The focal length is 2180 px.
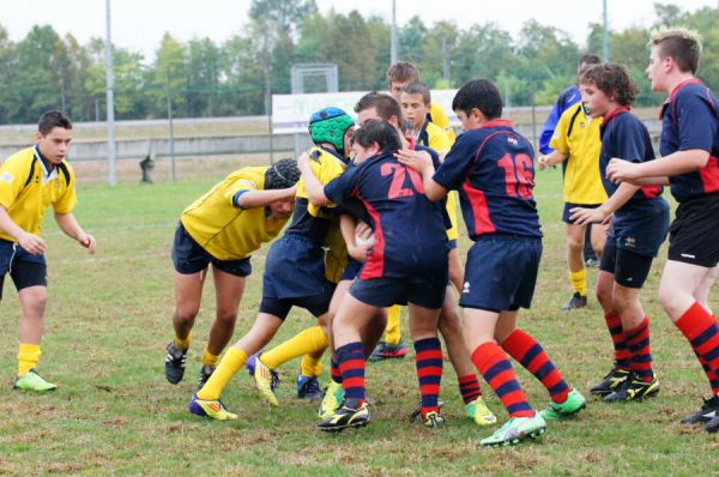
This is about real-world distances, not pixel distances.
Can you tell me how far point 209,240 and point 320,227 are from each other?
134 cm

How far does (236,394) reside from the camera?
1380 cm

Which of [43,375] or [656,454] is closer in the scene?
[656,454]

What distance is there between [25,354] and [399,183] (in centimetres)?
398

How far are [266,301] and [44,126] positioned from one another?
7.89 ft

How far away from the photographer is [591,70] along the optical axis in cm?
1262

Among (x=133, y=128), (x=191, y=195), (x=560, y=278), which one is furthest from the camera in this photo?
(x=133, y=128)

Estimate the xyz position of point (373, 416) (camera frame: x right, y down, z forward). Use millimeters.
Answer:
(78, 1008, 12367)

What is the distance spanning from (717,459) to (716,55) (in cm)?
7121

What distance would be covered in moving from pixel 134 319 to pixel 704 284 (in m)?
8.32

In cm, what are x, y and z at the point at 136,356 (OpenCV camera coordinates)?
(-167, 88, 1633)

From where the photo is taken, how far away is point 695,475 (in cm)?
941

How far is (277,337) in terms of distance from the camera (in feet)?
57.7

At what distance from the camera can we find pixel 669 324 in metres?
17.4

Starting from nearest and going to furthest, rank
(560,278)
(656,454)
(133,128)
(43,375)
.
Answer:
(656,454), (43,375), (560,278), (133,128)

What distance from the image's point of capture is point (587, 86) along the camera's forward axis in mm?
12523

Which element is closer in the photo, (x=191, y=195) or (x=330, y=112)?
(x=330, y=112)

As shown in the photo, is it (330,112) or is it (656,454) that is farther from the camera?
(330,112)

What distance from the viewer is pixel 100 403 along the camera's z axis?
13.4 m

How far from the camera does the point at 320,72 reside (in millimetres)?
68500

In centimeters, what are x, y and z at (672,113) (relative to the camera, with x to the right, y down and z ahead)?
(159, -63, 1105)

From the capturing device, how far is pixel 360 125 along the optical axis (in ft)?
40.4

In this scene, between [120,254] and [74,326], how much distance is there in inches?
393
